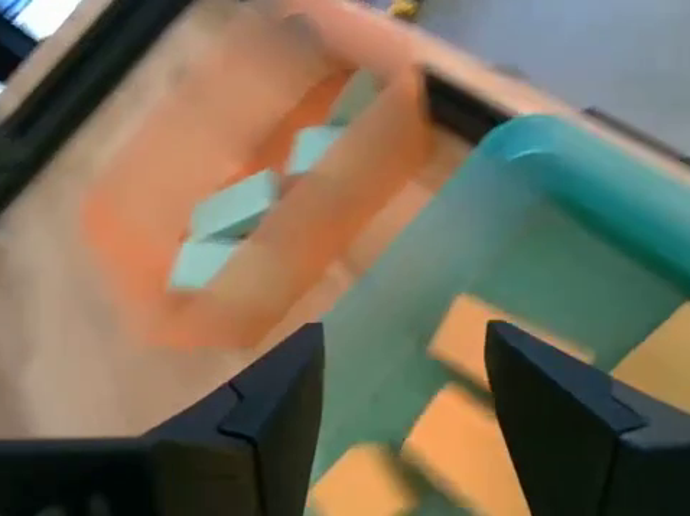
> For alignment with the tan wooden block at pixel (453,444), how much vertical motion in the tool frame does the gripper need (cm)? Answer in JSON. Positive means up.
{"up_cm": -7.4}
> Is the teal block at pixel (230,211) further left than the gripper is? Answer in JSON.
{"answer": true}
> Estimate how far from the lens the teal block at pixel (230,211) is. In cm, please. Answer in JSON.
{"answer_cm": 29.0}
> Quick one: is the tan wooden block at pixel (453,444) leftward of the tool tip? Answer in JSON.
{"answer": false}
